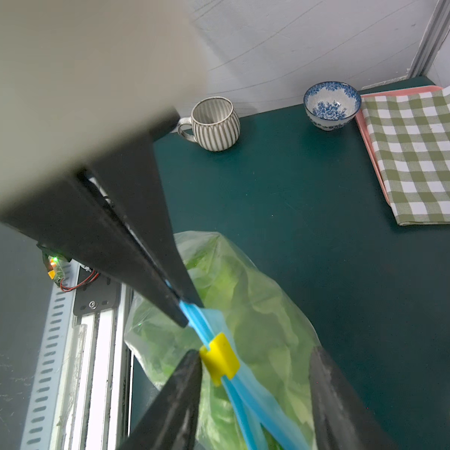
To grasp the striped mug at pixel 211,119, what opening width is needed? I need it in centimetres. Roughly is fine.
11 centimetres
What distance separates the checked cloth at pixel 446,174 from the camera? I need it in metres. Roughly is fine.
0.50 metres
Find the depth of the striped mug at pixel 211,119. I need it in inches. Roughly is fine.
22 inches
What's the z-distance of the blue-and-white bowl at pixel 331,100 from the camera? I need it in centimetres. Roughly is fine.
58 centimetres
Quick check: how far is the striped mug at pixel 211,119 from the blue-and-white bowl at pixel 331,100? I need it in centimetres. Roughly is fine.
28 centimetres
